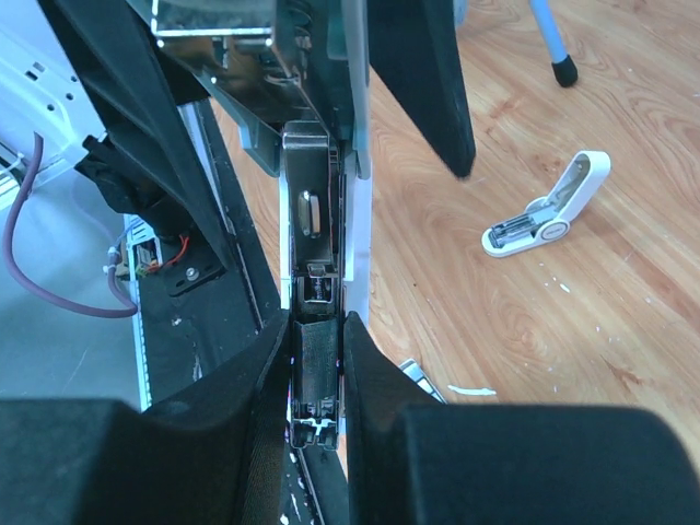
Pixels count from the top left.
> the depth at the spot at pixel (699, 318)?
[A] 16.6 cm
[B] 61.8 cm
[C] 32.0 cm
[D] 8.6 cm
C
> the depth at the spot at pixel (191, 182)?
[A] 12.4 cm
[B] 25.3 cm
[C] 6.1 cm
A
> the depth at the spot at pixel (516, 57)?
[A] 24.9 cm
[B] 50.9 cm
B
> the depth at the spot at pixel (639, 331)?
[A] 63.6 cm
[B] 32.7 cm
B
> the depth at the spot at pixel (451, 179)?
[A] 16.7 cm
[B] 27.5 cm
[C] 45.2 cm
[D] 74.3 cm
C
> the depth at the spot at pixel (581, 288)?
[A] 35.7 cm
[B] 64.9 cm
A
